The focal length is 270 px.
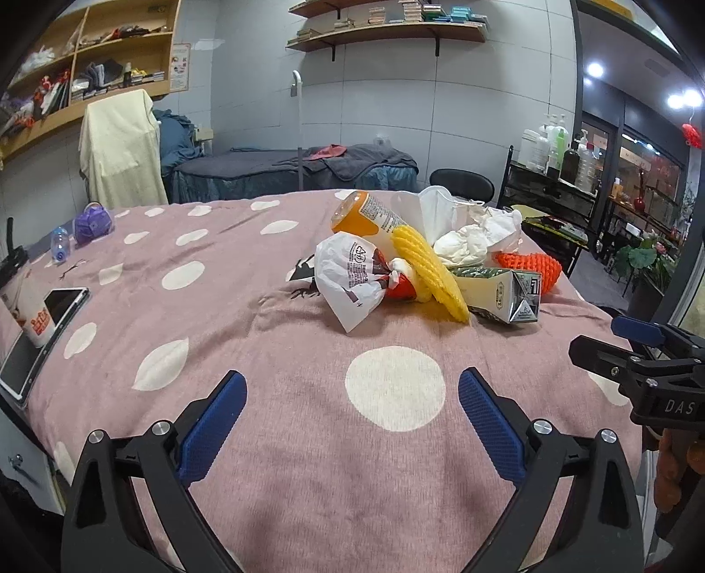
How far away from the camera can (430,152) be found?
1.285 metres

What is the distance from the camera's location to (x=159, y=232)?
1.633 ft

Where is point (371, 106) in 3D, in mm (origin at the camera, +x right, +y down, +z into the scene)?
(105, -1119, 1320)

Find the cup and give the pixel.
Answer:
(26, 309)

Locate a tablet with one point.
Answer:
(25, 355)

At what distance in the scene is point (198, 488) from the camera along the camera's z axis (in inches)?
4.33

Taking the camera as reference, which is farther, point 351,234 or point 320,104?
point 320,104

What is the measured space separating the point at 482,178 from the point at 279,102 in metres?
1.618

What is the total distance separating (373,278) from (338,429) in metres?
0.125

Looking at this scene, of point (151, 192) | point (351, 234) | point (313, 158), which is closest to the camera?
point (351, 234)

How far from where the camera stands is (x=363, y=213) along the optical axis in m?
0.264

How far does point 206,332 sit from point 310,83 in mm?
1930

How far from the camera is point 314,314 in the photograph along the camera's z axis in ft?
0.788

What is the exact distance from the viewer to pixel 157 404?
154 millimetres

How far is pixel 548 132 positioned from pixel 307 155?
0.981 metres

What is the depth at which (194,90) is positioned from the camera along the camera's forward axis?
181.8cm

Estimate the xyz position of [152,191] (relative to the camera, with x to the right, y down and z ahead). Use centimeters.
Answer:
(-107.4, -55.4, 106.9)

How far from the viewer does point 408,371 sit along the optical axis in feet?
0.609

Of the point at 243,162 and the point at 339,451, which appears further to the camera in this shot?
the point at 243,162
